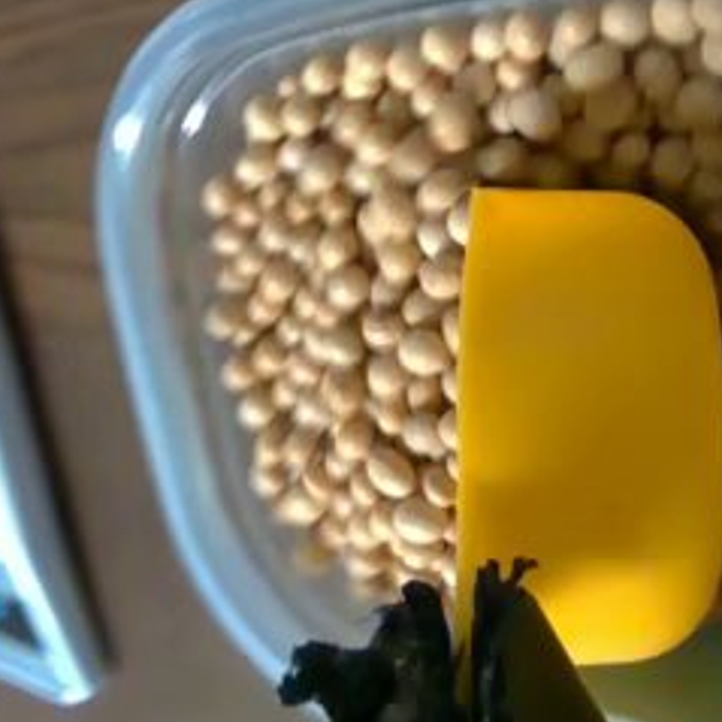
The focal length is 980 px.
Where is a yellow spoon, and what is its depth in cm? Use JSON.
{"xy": [593, 415], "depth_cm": 11.3}
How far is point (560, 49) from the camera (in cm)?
12.4
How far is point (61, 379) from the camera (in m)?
0.302
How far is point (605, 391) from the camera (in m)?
0.114
